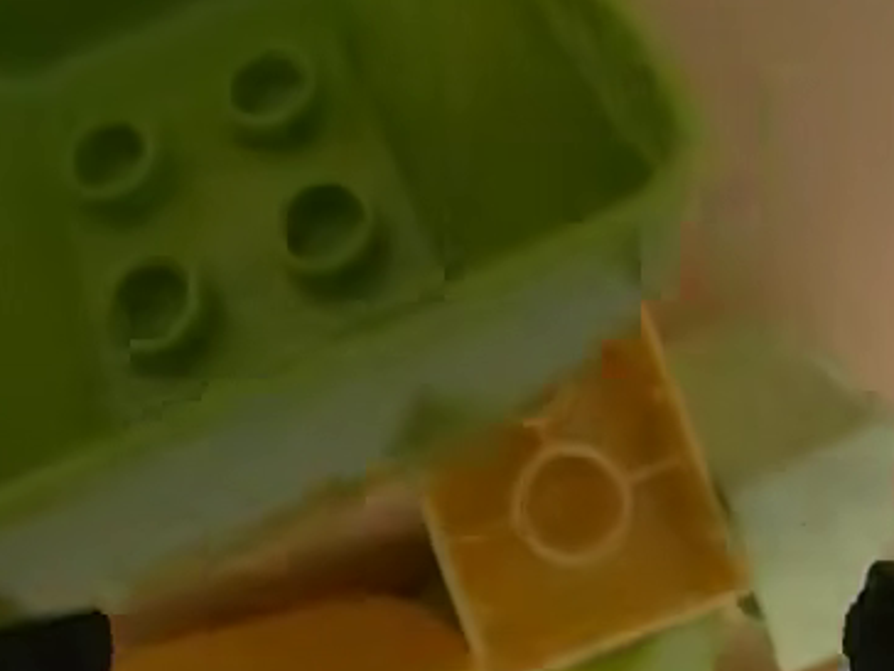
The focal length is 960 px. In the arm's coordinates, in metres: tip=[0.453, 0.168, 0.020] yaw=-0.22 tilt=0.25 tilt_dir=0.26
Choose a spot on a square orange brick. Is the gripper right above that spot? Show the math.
Square orange brick: at (580, 510)
Spot straight below the gripper: (444, 541)
Gap right in the image ≈ 0.016 m
Gap up in the image ≈ 0.003 m
Image right, in the arm's axes = (cos(yaw), sin(yaw)) = (cos(-0.22), sin(-0.22)) = (0.976, -0.218)
Image up, in the arm's axes = (-sin(yaw), cos(yaw)) = (0.218, 0.976)
Move = gap right × image right + gap up × image up = 0.016 × (0.976, -0.218) + 0.003 × (0.218, 0.976) = (0.016, -0.001) m
New position = tip + move = (0.453, 0.168) + (0.016, -0.001) = (0.469, 0.167) m
Length of the move = √(0.016² + (-0.001)²) = 0.016 m
Lined up (within 0.02 m)? 0.016 < 0.02, so yes
